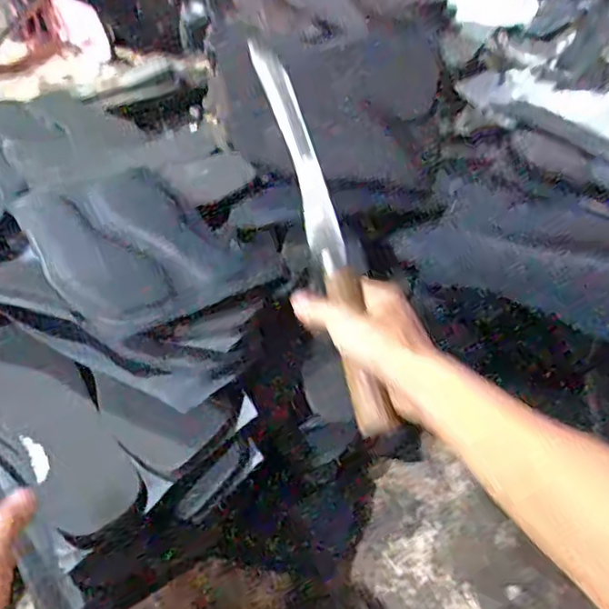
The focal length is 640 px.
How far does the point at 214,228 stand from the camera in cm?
65.5

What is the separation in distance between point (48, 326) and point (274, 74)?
0.30 metres

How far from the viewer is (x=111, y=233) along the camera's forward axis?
63.4 cm

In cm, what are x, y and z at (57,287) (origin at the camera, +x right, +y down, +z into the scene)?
(-22.0, -1.5, 57.4)

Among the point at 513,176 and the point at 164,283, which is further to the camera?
the point at 513,176

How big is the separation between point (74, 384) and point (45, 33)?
905mm

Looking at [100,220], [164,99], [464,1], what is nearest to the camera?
[100,220]

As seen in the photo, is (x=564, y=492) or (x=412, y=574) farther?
(x=412, y=574)

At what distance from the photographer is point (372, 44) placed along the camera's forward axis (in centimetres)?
77.4

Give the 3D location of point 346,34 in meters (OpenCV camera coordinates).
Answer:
(0.052, -0.330, 0.787)

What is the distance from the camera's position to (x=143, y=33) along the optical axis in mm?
1064

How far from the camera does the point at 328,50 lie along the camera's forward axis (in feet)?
2.59

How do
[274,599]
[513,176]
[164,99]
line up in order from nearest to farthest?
[274,599]
[513,176]
[164,99]

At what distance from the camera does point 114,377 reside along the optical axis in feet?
1.77

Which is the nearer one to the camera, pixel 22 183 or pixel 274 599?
pixel 274 599

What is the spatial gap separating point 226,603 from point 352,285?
0.28 m

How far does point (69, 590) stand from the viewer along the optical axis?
1.558 feet

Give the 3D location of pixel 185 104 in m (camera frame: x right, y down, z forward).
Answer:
(-0.186, -0.315, 1.011)

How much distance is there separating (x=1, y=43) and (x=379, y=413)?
1.10m

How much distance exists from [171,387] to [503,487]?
27.6 centimetres

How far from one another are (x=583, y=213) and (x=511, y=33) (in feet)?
2.05

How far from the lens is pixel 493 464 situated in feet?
1.22

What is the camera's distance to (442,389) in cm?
40.8
